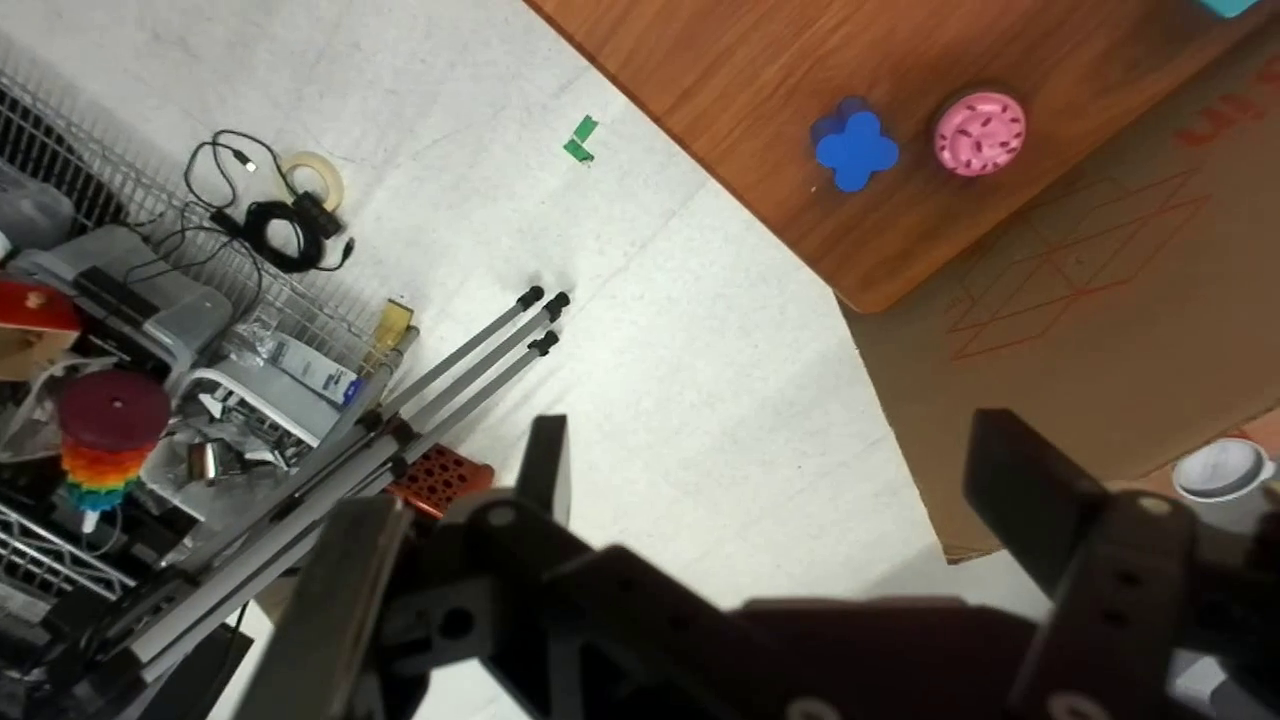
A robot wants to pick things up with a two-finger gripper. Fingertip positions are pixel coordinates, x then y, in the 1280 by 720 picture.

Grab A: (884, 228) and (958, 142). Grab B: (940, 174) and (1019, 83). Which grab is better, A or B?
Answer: B

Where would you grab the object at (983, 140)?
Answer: [[919, 166], [1024, 79]]

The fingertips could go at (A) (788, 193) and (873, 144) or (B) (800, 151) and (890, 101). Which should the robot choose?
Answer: B

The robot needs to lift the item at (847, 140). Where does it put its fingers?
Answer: [[808, 169], [895, 102]]

